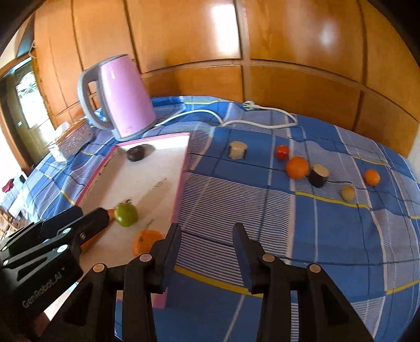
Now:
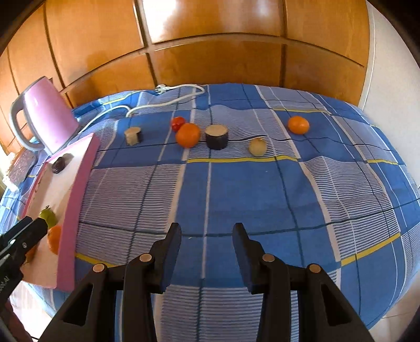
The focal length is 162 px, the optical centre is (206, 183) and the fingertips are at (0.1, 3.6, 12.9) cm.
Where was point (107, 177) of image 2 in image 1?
[211, 187]
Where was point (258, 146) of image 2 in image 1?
[349, 192]
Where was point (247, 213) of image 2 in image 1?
[342, 249]
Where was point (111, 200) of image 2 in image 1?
[221, 214]
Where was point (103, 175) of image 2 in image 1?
[205, 183]
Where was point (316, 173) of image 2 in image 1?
[381, 222]
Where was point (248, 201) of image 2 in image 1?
[342, 240]
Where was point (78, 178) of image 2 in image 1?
[181, 179]
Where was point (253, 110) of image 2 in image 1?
[338, 153]
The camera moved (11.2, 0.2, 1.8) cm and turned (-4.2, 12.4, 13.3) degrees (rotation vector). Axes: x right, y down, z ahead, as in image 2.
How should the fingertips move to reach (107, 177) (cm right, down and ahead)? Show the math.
Match in image 1: (211, 187)
Lens distortion: too large to triangulate
Depth by eye ≈ 22.2 cm
Right of the camera ≈ -15.7 cm
Down from the camera ≈ -0.9 cm
From the fingertips = (right, down, depth) - fingertips = (-15.7, -0.9, 22.2) - (0.1, 3.6, 12.9) = (-15.8, -4.5, 9.3) cm
Is that point where the fingertips would close? no
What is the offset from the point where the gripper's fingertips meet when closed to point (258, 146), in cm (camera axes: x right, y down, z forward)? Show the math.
Match in image 1: (349, 192)
Lens distortion: too large to triangulate
Depth by eye ≈ 20.9 cm
Right of the camera ≈ 7.1 cm
Down from the camera ≈ -5.1 cm
From the fingertips = (right, down, depth) - fingertips = (7.1, -5.1, 20.9) - (0.1, 3.6, 12.9) = (7.0, -8.7, 8.0) cm
Is that point where the fingertips would close? no
